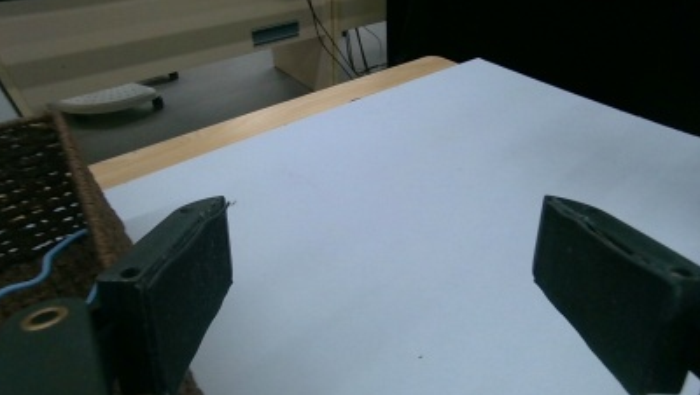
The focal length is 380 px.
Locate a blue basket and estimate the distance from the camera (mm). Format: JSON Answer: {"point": null, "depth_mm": null}
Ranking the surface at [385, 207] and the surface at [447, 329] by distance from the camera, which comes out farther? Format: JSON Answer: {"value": "surface at [385, 207]"}
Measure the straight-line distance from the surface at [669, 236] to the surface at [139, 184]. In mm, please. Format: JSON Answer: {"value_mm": 521}
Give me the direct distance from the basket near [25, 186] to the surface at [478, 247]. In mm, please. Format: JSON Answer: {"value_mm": 375}
